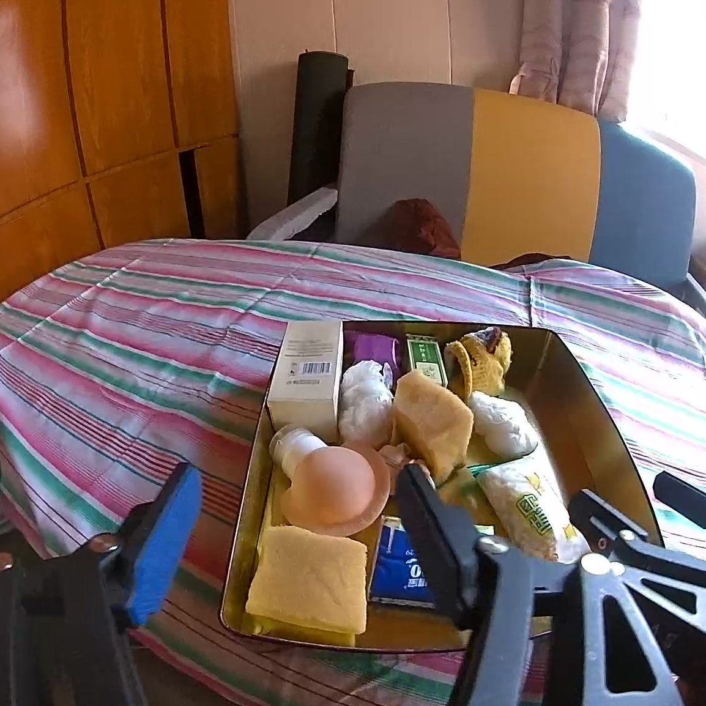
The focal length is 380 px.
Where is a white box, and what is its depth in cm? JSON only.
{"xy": [309, 377], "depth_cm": 29.1}
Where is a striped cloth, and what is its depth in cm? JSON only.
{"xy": [134, 331], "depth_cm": 47.3}
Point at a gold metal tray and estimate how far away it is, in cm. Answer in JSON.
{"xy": [580, 410], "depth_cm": 27.2}
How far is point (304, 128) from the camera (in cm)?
105.3
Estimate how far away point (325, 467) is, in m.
0.244
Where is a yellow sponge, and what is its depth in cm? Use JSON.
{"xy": [309, 577], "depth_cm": 18.5}
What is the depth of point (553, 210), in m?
0.785
